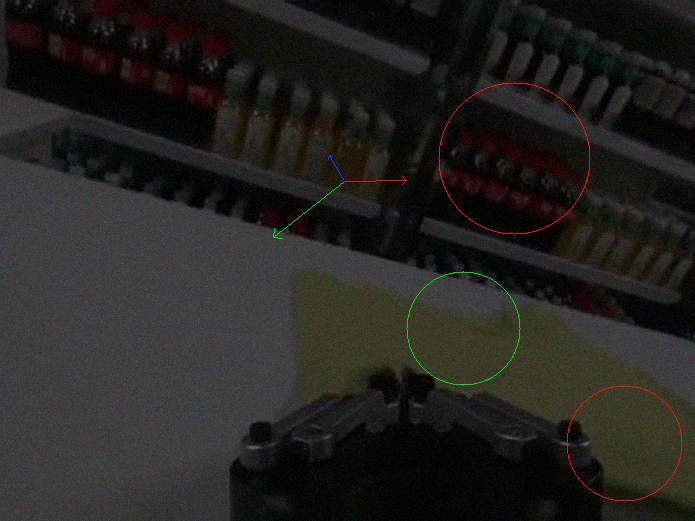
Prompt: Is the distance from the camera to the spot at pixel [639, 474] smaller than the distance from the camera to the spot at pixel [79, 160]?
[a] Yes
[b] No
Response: a

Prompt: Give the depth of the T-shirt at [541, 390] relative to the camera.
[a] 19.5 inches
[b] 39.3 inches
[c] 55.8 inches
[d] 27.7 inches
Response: a

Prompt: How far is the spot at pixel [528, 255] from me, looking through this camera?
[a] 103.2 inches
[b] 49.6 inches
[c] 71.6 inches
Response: b

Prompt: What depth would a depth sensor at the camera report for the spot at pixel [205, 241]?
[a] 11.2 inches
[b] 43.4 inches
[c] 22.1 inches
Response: c

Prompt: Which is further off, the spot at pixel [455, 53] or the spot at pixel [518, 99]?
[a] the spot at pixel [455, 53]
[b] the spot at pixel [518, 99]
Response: b

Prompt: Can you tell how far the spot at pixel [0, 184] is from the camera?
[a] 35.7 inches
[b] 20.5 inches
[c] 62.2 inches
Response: b

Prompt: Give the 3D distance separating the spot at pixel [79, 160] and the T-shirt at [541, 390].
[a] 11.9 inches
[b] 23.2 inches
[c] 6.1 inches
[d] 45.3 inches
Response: d

